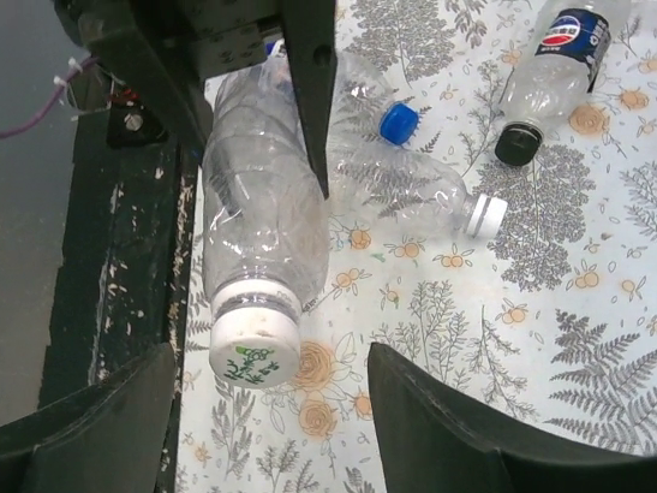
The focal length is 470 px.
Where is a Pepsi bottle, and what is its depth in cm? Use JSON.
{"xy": [545, 60], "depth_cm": 35.3}
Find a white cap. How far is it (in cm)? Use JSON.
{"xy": [487, 214], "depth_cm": 33.7}
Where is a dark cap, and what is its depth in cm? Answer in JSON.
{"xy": [518, 144], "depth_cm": 36.0}
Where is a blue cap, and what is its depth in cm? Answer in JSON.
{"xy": [400, 122], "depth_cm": 38.0}
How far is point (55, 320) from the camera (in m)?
0.452
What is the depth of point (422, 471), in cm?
9.6
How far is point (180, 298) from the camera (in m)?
0.440
